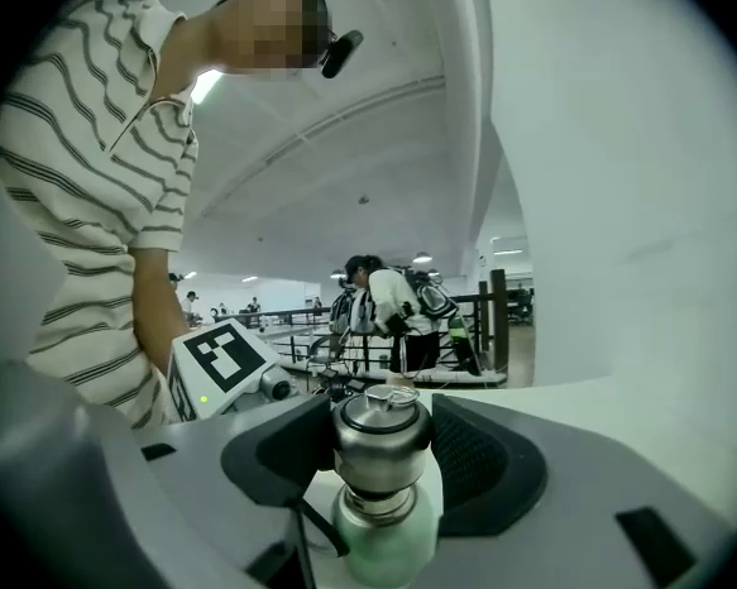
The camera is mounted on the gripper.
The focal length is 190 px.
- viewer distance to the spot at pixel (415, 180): 361 cm
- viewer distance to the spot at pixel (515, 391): 35 cm
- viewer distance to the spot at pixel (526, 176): 66 cm
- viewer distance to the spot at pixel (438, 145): 269 cm
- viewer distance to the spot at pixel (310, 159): 296 cm
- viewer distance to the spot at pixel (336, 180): 359 cm
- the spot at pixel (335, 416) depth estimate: 9 cm
